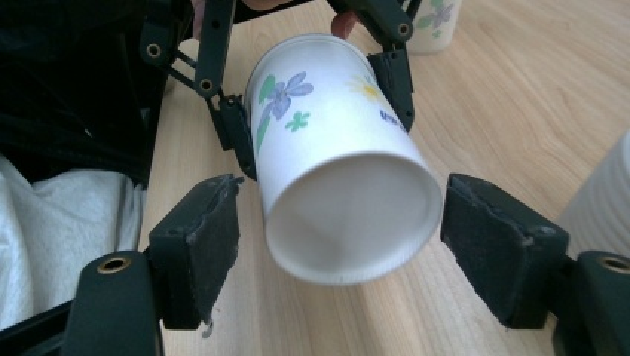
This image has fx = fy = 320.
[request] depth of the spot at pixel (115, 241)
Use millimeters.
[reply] Roughly 249 millimeters from the viewpoint.
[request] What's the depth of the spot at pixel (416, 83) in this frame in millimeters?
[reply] The spot at pixel (416, 83) sits about 295 millimeters away.
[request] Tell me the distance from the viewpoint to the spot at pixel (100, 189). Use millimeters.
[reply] Around 281 millimeters.
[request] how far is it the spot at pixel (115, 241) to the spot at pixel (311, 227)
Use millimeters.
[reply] About 231 millimeters, straight-line.
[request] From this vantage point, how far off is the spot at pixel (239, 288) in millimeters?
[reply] Roughly 210 millimeters from the viewpoint.
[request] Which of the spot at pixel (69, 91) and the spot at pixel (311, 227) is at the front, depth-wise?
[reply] It looks like the spot at pixel (311, 227) is nearer.
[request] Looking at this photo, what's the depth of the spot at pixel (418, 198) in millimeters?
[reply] 80 millimeters, roughly.
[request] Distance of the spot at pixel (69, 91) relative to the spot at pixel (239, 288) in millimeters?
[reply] Best guess: 274 millimeters.
